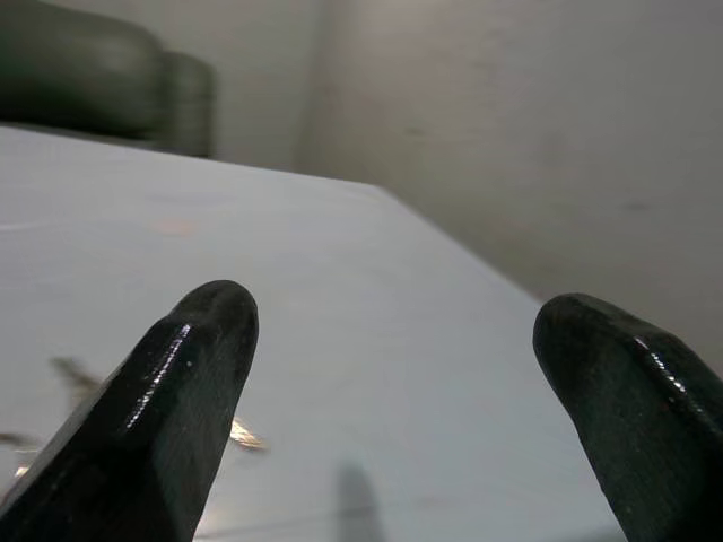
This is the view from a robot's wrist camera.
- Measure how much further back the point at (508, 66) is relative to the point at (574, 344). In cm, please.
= 70.0
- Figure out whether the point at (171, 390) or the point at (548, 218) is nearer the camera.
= point at (171, 390)
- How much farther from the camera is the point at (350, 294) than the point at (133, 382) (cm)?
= 35.6
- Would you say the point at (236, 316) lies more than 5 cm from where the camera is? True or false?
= True
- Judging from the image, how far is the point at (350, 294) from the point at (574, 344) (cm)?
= 33.6
